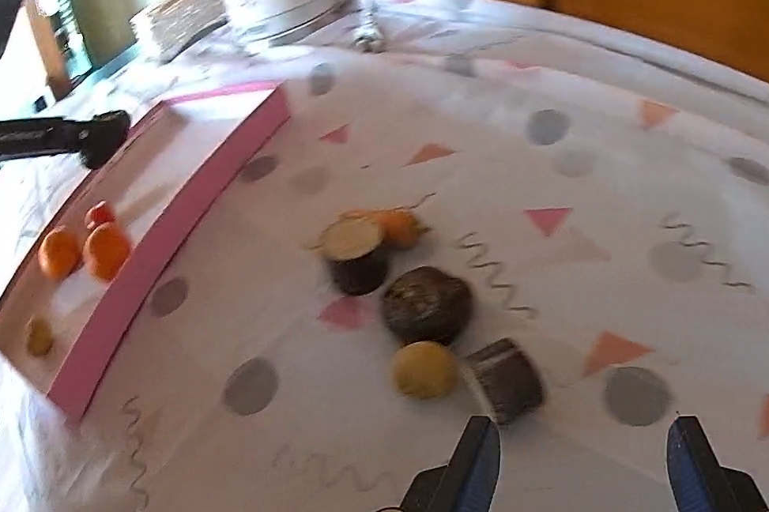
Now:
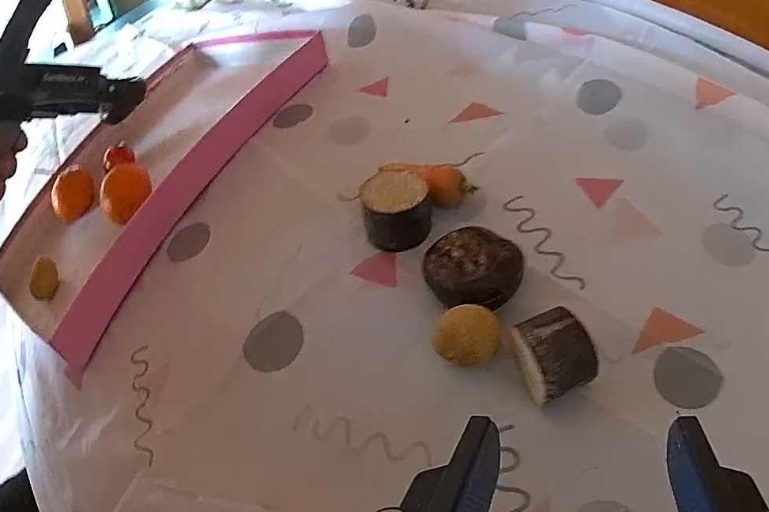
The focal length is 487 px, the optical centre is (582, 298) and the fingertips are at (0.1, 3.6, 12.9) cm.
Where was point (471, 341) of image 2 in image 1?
[426, 375]
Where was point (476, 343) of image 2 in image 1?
[432, 377]
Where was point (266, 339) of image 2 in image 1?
[244, 384]
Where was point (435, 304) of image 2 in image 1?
[393, 343]
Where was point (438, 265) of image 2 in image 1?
[393, 306]
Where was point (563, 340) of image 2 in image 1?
[508, 370]
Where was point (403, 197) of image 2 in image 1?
[360, 243]
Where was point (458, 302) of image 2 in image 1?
[414, 339]
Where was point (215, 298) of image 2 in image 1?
[196, 348]
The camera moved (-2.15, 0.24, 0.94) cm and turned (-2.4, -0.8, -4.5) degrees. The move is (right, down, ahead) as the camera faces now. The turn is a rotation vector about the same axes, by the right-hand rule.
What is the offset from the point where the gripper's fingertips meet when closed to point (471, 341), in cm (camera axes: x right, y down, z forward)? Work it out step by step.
Match in image 1: (426, 375)
Lens distortion: too large to triangulate
Estimated depth ≈ 18.5 cm
Right of the camera = (x - centre x) × depth / focal length = (471 - 582) × 18.5 / 487 = -4.2 cm
Down from the camera = (y - centre y) × depth / focal length = (341 - 298) × 18.5 / 487 = 1.6 cm
Offset = (right, down, depth) - fingertips = (-4.2, 1.6, 18.5) - (0.1, 3.6, 12.9) = (-4.3, -2.0, 5.6) cm
Would closing now pinch that exact spot? no
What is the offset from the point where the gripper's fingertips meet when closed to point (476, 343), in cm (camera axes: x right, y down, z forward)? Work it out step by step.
Match in image 1: (432, 377)
Lens distortion: too large to triangulate
Estimated depth ≈ 18.6 cm
Right of the camera = (x - centre x) × depth / focal length = (476 - 582) × 18.6 / 487 = -4.0 cm
Down from the camera = (y - centre y) × depth / focal length = (343 - 298) × 18.6 / 487 = 1.7 cm
Offset = (right, down, depth) - fingertips = (-4.0, 1.7, 18.6) - (0.1, 3.6, 12.9) = (-4.1, -1.9, 5.7) cm
Would closing now pinch that exact spot? no
